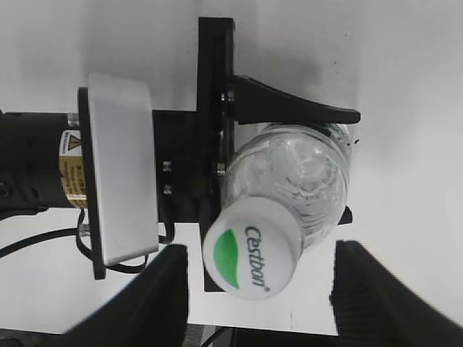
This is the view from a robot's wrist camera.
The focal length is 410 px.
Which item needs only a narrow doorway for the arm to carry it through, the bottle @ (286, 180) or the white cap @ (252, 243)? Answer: The white cap.
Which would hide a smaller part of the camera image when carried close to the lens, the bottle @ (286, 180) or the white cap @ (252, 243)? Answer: The white cap.
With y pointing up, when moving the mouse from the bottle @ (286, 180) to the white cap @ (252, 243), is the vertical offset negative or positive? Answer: Negative.
